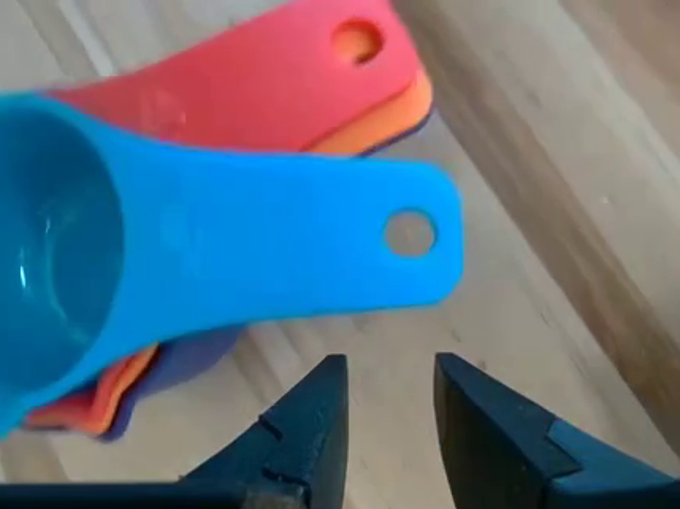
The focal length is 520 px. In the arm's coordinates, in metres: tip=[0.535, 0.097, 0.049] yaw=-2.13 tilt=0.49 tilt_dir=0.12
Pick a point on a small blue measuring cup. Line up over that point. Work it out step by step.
Small blue measuring cup: pixel (72, 240)
Going straight down, the gripper lands at: (432, 352)
Error right in the image ≈ -0.096 m
Error up in the image ≈ 0.032 m
Image right, in the arm's axes = (cos(yaw), sin(yaw)) = (cos(-2.13), sin(-2.13)) = (-0.531, -0.848)
Image up, in the arm's axes = (-sin(yaw), cos(yaw)) = (0.848, -0.531)
Move = error right · image right + error up · image up = -0.096 · (-0.531, -0.848) + 0.032 · (0.848, -0.531) = (0.078, 0.064) m
Goal = tip + move = (0.535, 0.097) + (0.078, 0.064) = (0.613, 0.161) m
Distance to move = √(0.078² + 0.064²) = 0.101 m
Lined up before moving (within 0.02 m)? 0.101 ≥ 0.02, so no
